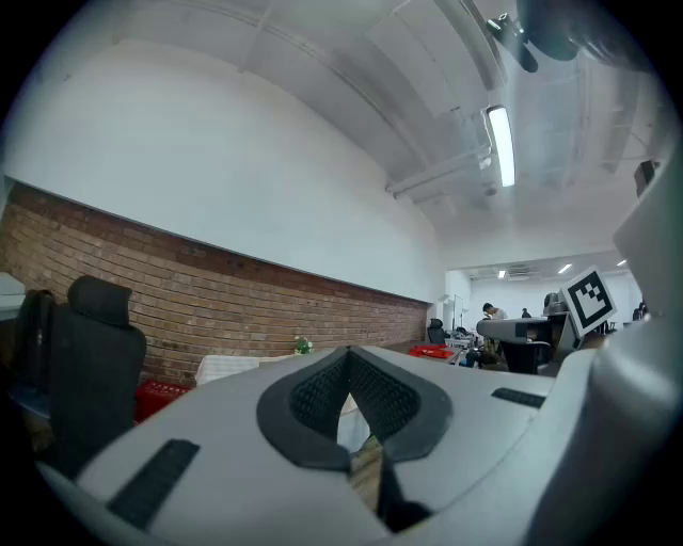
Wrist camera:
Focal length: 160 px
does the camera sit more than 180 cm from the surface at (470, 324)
yes

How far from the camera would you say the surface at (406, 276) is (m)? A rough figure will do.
Around 2.21 m.

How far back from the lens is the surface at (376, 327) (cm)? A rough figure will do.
About 190 cm.

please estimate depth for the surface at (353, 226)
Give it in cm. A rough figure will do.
Around 156 cm.

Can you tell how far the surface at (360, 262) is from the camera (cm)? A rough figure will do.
Roughly 158 cm.

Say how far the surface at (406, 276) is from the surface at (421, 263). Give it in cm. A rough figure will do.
approx 64 cm

